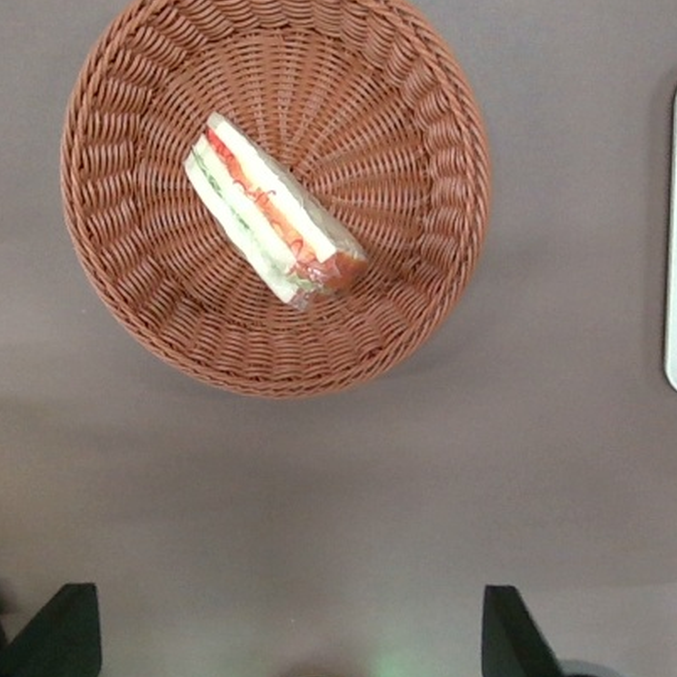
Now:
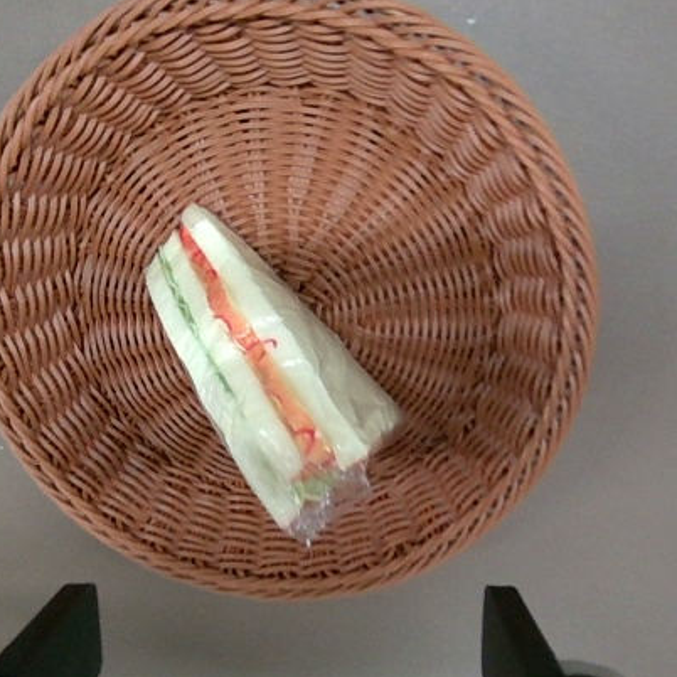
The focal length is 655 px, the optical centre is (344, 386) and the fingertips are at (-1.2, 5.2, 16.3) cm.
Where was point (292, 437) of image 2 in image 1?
[288, 247]
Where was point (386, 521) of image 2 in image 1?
[362, 338]
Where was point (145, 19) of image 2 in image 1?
out of view
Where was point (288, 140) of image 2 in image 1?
[276, 65]
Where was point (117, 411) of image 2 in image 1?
[167, 274]
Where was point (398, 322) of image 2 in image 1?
[360, 191]
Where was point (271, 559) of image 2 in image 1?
[282, 370]
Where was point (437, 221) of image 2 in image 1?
[381, 116]
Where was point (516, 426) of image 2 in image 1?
[445, 257]
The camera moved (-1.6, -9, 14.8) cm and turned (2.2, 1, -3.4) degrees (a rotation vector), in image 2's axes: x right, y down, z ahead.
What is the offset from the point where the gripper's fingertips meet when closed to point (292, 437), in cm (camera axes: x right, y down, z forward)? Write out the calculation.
In image 1: (288, 247)
Lens distortion: small
With the camera's turn undone = (288, 247) rotated by (-2.2, -1, 3.4) degrees = (284, 269)
Shift in y = 269 - 437 = -168 px
Pixels from centre = 269 - 386 = -117 px
Depth = (focal length * move down - pixels from centre * move ahead) / shift = (655 * (-9) - (-117) * 14.8) / (-168) = (-5895 - (-1731.6)) / (-168) = -4163.4 / (-168) = 24.8 cm
Right of the camera = (x - centre x) * depth / focal length = (292 - 344) * 24.8 / 655 = -2.0 cm
Down from the camera = (y - centre y) * depth / focal length = (437 - 386) * 24.8 / 655 = 1.9 cm
Offset = (right, down, depth) - fingertips = (-2.0, 1.9, 24.8) - (-1.2, 5.2, 16.3) = (-0.8, -3.3, 8.5) cm
Would the fingertips close on that exact spot? no
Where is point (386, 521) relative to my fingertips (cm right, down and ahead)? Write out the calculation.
In image 1: (362, 338)
Lens distortion: small
With the camera's turn undone = (362, 338) rotated by (-2.2, -1, 3.4) degrees = (353, 364)
Shift in y = 364 - 521 = -157 px
Pixels from centre = 364 - 386 = -22 px
Depth = (focal length * move down - pixels from centre * move ahead) / shift = (655 * (-9) - (-22) * 14.8) / (-157) = (-5895 - (-325.6)) / (-157) = -5569.4 / (-157) = 35.5 cm
Right of the camera = (x - centre x) * depth / focal length = (386 - 344) * 35.5 / 655 = 2.3 cm
Down from the camera = (y - centre y) * depth / focal length = (521 - 386) * 35.5 / 655 = 7.3 cm
Offset = (right, down, depth) - fingertips = (2.3, 7.3, 35.5) - (-1.2, 5.2, 16.3) = (3.5, 2.1, 19.2) cm
Would the fingertips close on that exact spot? no
